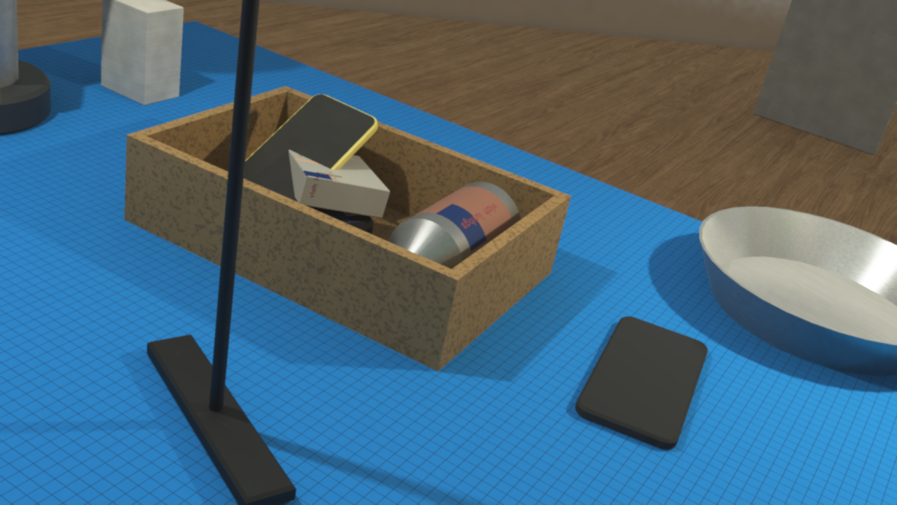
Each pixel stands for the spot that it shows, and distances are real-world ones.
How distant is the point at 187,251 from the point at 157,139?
9.4cm

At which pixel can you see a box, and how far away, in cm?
(141,49), 98.0 cm

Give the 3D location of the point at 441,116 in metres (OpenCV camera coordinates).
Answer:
(-0.021, -0.426, 3.031)

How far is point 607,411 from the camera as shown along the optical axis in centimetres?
65.9

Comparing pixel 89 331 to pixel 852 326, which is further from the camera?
pixel 852 326

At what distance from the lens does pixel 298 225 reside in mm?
697

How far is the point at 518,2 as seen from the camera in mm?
4171

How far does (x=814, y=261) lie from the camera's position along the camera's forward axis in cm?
94.7

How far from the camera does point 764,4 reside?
4.565m

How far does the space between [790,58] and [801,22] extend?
0.133 metres

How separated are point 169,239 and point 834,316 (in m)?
0.575

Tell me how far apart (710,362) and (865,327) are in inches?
7.43

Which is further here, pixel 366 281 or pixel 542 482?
pixel 366 281

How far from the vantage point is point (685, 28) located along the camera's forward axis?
4.496 meters

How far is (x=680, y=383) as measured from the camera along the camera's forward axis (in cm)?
70.7

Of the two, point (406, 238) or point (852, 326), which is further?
point (852, 326)

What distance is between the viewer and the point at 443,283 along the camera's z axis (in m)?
0.651

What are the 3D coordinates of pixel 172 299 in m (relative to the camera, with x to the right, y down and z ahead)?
(-0.200, 0.034, 0.698)
